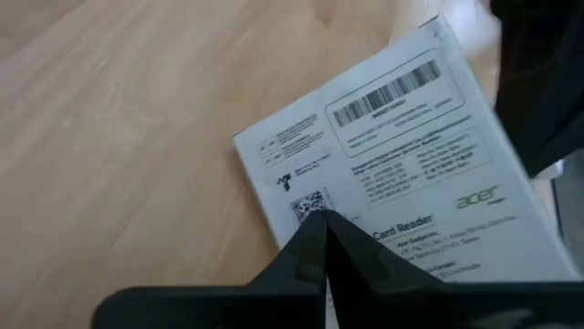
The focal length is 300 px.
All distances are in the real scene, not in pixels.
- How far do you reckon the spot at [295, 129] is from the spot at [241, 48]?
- Just about 7.0 centimeters.
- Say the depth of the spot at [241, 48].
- About 15.2 centimeters.
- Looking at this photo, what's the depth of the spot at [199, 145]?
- It's about 12.3 centimeters away.
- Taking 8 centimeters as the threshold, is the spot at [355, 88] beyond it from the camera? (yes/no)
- yes
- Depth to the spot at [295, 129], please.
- Close to 10.8 centimeters.
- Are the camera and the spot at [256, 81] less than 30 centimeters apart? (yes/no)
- yes
